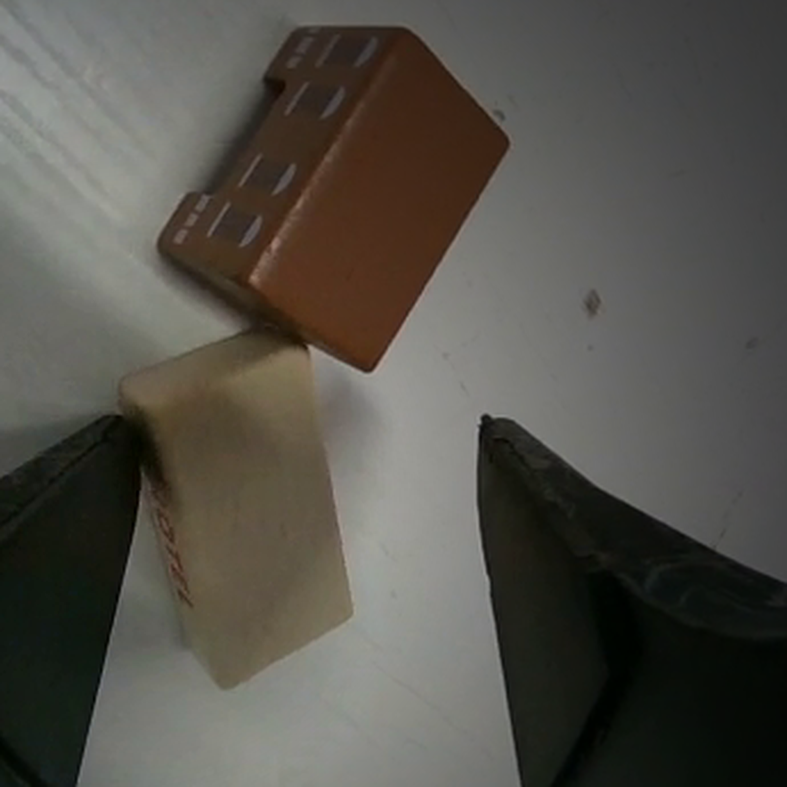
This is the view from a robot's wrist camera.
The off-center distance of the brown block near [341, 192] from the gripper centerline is 0.6 centimeters right.
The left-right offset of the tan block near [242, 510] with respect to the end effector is 1.0 centimeters left.
